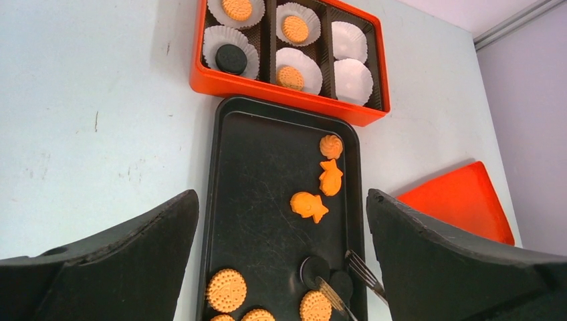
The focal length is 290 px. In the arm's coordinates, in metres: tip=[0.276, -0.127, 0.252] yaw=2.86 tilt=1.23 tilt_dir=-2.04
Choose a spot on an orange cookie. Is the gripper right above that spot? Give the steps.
Orange cookie: at (227, 284)
Spot straight below the gripper: (197, 228)
Offset right in the image ≈ 0.039 m
Offset up in the image ≈ -0.066 m
Image right, in the arm's axes = (cos(yaw), sin(yaw)) = (cos(2.86), sin(2.86)) = (-0.961, 0.278)
Image up, in the arm's axes = (-sin(yaw), cos(yaw)) = (-0.278, -0.961)
Move = offset right × image right + offset up × image up = 0.039 × (-0.961, 0.278) + (-0.066) × (-0.278, -0.961) = (-0.019, 0.074) m
New position = tip + move = (0.276, -0.127) + (-0.019, 0.074) = (0.257, -0.053) m
Distance to move = √((-0.019)² + 0.074²) = 0.076 m
Lined up (within 0.02 m)? 0.076 ≥ 0.02, so no
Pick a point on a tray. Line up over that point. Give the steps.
Tray: at (261, 239)
Spot straight below the gripper: (197, 228)
Offset right in the image ≈ 0.085 m
Offset up in the image ≈ -0.012 m
Image right, in the arm's axes = (cos(yaw), sin(yaw)) = (cos(2.86), sin(2.86)) = (-0.961, 0.278)
Image up, in the arm's axes = (-sin(yaw), cos(yaw)) = (-0.278, -0.961)
Move = offset right × image right + offset up × image up = 0.085 × (-0.961, 0.278) + (-0.012) × (-0.278, -0.961) = (-0.078, 0.035) m
New position = tip + move = (0.276, -0.127) + (-0.078, 0.035) = (0.198, -0.092) m
Distance to move = √((-0.078)² + 0.035²) = 0.085 m
Lined up to begin with (within 0.02 m)? 0.085 ≥ 0.02, so no
